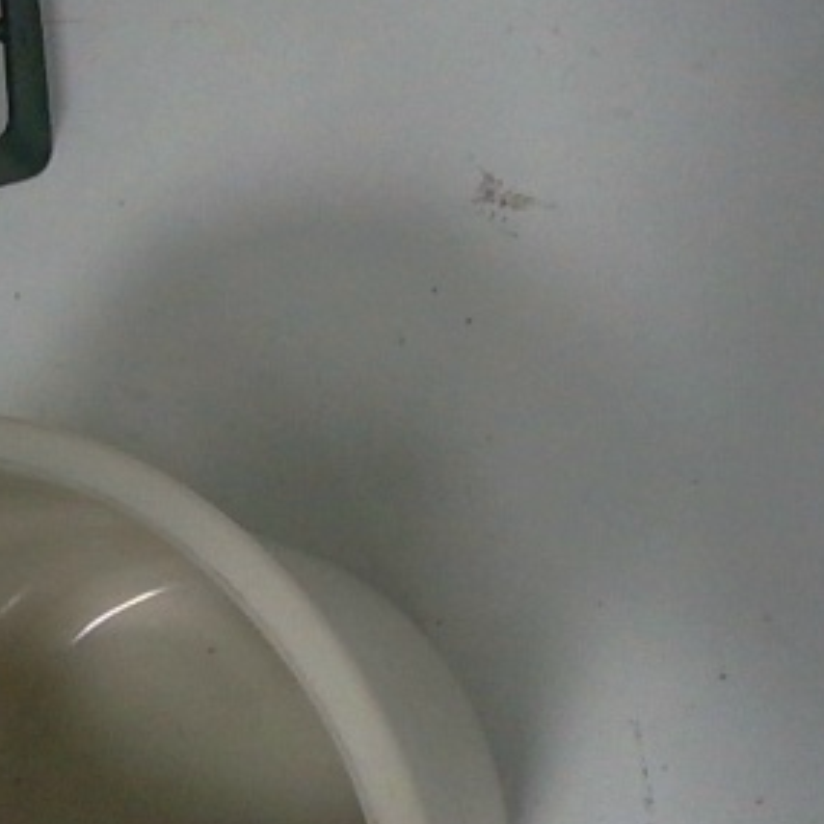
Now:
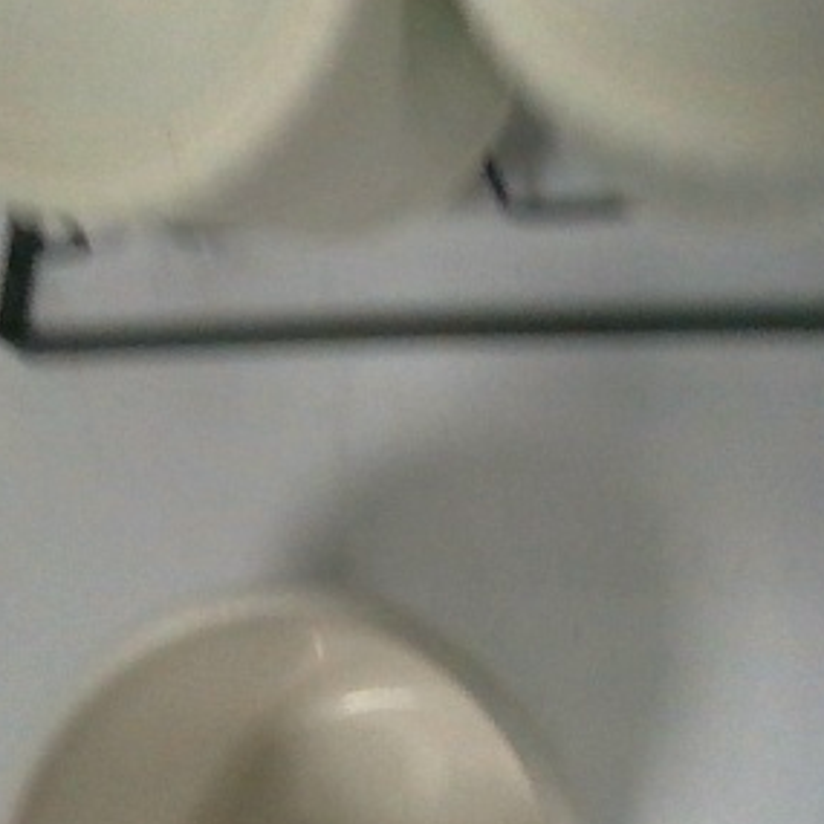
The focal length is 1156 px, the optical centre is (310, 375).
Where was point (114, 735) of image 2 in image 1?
out of view
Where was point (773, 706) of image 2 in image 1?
out of view
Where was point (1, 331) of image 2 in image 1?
out of view
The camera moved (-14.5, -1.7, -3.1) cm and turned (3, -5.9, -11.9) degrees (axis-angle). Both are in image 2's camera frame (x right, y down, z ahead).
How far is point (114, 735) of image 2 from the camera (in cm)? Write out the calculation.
Match in image 1: out of view, so can't triangulate
Depth by eye ≈ 18.3 cm
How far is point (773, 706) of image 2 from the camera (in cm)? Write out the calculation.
Match in image 1: out of view, so can't triangulate
Depth by eye ≈ 22.5 cm
